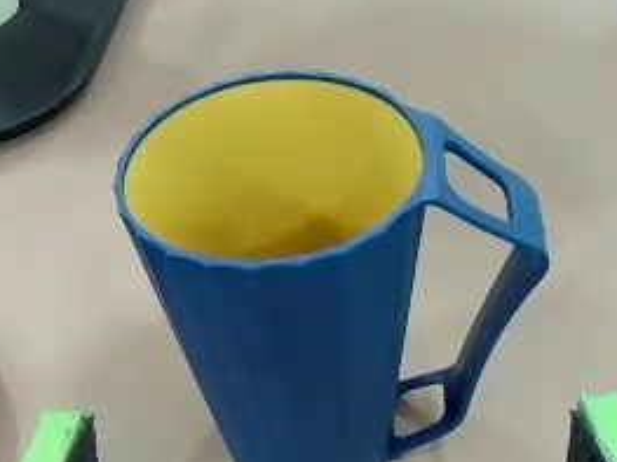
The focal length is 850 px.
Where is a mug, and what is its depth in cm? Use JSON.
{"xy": [324, 277], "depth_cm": 18.6}
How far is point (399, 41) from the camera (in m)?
0.47
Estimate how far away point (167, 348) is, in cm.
31.4
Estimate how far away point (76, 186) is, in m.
0.39
